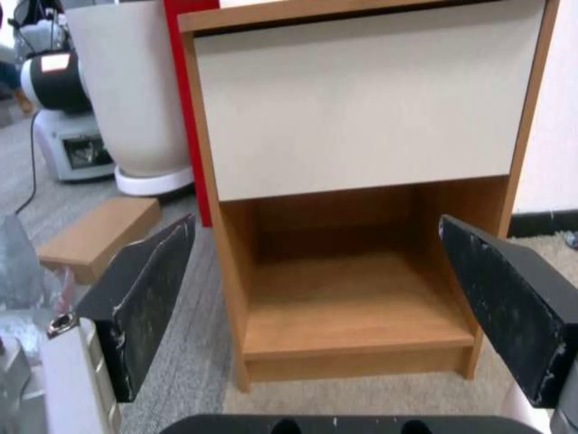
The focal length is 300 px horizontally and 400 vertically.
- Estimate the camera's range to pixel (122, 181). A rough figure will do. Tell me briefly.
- About 102 centimeters from the camera.
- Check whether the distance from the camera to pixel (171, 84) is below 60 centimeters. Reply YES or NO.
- NO
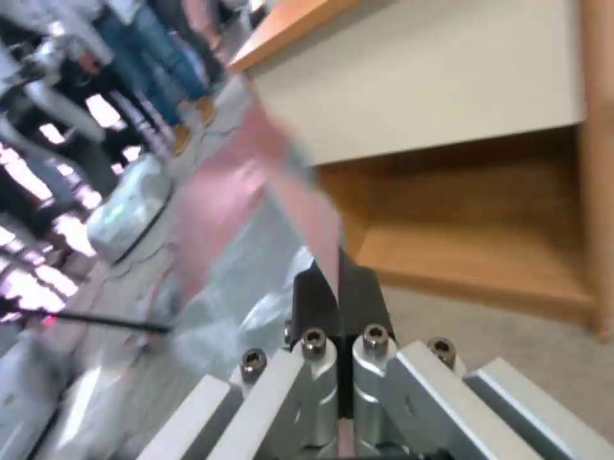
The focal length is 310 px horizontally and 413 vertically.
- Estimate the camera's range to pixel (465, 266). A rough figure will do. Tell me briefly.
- About 50 centimeters from the camera.
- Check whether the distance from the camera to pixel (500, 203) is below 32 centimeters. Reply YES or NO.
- NO
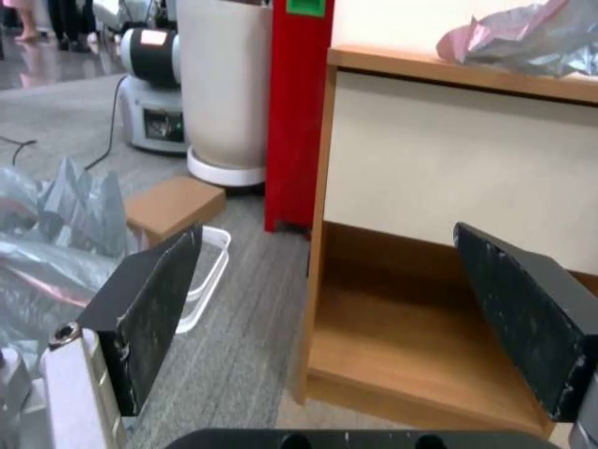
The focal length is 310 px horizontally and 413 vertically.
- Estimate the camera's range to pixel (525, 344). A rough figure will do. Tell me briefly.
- About 9 centimeters from the camera.
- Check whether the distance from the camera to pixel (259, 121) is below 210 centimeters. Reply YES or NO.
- YES
